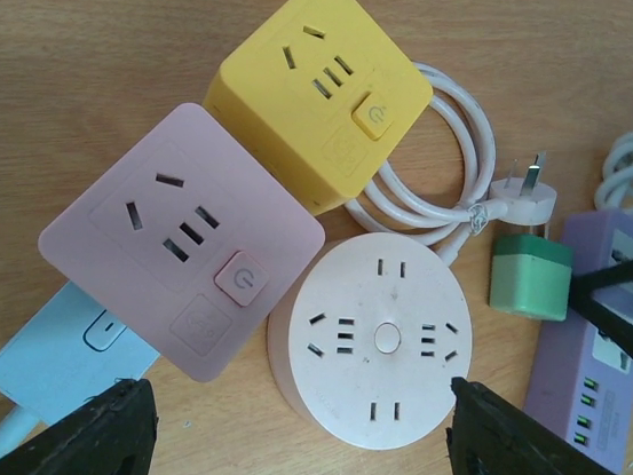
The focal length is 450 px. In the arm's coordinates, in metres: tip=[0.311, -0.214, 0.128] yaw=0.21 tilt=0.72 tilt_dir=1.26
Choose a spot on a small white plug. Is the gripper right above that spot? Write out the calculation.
Small white plug: at (528, 199)
Going straight down, the gripper lands at: (196, 358)
Gap right in the image ≈ 0.172 m
Gap up in the image ≈ 0.085 m
Image right, in the arm's axes = (cos(yaw), sin(yaw)) = (cos(0.21), sin(0.21)) = (0.978, 0.208)
Image up, in the arm's axes = (-sin(yaw), cos(yaw)) = (-0.208, 0.978)
Move = gap right × image right + gap up × image up = 0.172 × (0.978, 0.208) + 0.085 × (-0.208, 0.978) = (0.151, 0.119) m
New position = tip + move = (0.311, -0.214) + (0.151, 0.119) = (0.462, -0.095) m
Length of the move = √(0.151² + 0.119²) = 0.192 m
Lined up (within 0.02 m)? 0.192 ≥ 0.02, so no
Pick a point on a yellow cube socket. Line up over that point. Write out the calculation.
Yellow cube socket: at (319, 95)
Going straight down, the gripper lands at: (196, 358)
Gap right in the image ≈ 0.019 m
Gap up in the image ≈ 0.089 m
Image right, in the arm's axes = (cos(yaw), sin(yaw)) = (cos(0.21), sin(0.21)) = (0.978, 0.208)
Image up, in the arm's axes = (-sin(yaw), cos(yaw)) = (-0.208, 0.978)
Move = gap right × image right + gap up × image up = 0.019 × (0.978, 0.208) + 0.089 × (-0.208, 0.978) = (0.000, 0.091) m
New position = tip + move = (0.311, -0.214) + (0.000, 0.091) = (0.311, -0.123) m
Length of the move = √(0.000² + 0.091²) = 0.091 m
Lined up before the move (within 0.02 m)? 0.091 ≥ 0.02, so no
